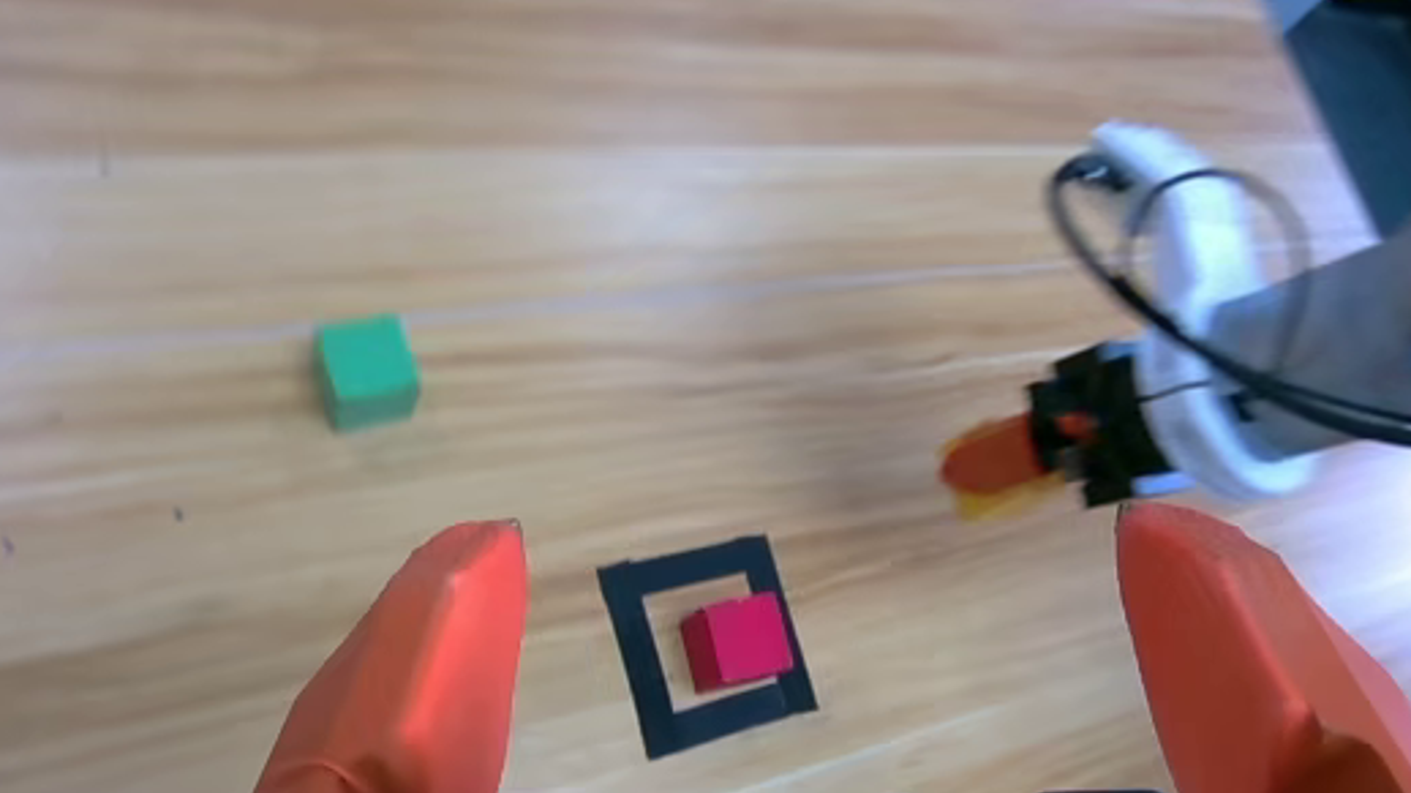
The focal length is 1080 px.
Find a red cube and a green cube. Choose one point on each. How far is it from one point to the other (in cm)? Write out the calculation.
Red cube: at (739, 639), depth ≈ 54.3 cm
Green cube: at (369, 369), depth ≈ 50.9 cm
Difference in the image plane ≈ 22.0 cm
Depth difference = 54.3 - 50.9 = 3.4 cm
Total distance = √(difference in the image plane² + depth difference²) = √(22.0² + 3.4²) = 22.3 cm
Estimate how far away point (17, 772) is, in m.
0.43
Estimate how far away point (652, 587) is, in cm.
57.2
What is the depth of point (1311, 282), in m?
0.38
